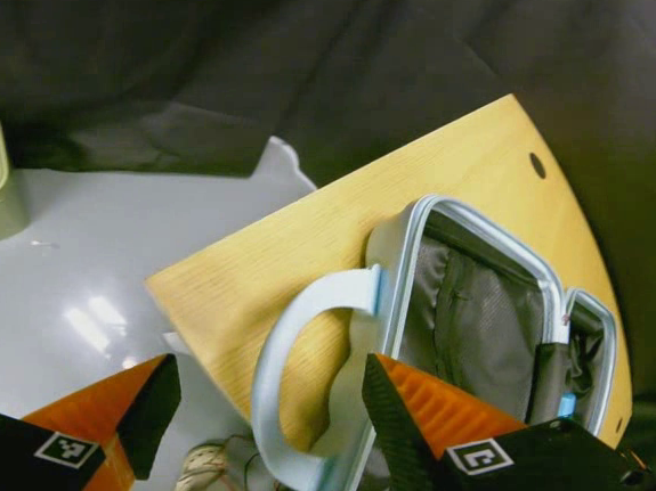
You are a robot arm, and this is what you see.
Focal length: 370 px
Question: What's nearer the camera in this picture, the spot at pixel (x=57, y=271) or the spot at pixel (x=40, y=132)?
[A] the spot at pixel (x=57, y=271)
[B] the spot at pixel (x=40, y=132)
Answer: [B]

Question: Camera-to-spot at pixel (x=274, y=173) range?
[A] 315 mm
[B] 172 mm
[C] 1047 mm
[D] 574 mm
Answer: [C]

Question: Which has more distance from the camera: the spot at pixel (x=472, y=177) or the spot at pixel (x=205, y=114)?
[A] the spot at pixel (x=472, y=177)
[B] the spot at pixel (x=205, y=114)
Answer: [B]

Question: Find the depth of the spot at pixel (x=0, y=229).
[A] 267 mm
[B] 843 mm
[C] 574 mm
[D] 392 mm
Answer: [C]

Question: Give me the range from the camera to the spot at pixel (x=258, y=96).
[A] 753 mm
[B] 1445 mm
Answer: [A]

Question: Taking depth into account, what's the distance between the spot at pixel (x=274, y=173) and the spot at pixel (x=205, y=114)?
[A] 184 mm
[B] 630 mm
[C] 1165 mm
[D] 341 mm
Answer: [D]

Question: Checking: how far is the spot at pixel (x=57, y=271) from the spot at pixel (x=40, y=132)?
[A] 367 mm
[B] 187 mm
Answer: [A]

